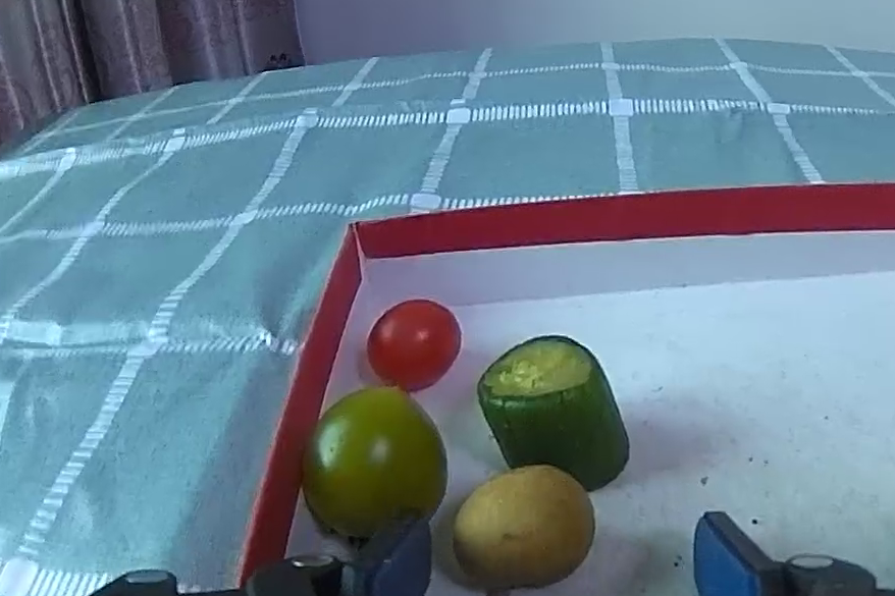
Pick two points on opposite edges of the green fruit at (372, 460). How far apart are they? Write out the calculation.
True size: about 3.4 cm
Edge pixels: (303, 483), (440, 438)
Size in the image = sqrt((440 - 303)^2 + (483 - 438)^2) = 144 px
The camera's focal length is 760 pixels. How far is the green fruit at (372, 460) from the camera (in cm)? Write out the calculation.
Depth = focal length * true size / size in the image = 760 * 3.4 / 144 = 17.9 cm
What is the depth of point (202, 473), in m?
0.201
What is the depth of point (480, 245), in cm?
25.6
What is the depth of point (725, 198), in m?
0.256
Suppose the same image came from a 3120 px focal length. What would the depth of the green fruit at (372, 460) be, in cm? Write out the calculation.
Depth = focal length * true size / size in the image = 3120 * 3.4 / 144 = 73.7 cm
